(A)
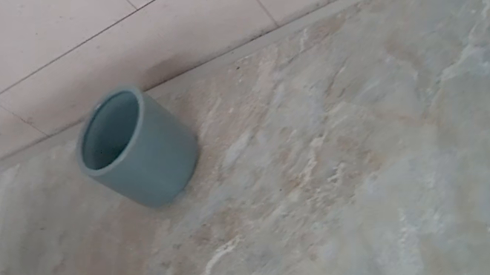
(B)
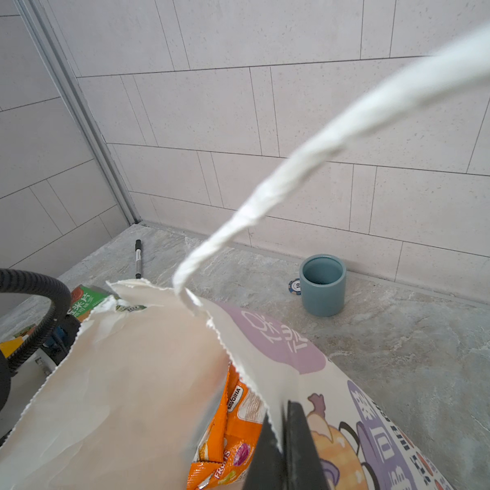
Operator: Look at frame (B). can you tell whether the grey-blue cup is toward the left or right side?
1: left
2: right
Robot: 2
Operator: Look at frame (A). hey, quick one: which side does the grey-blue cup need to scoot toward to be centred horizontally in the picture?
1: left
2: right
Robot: 2
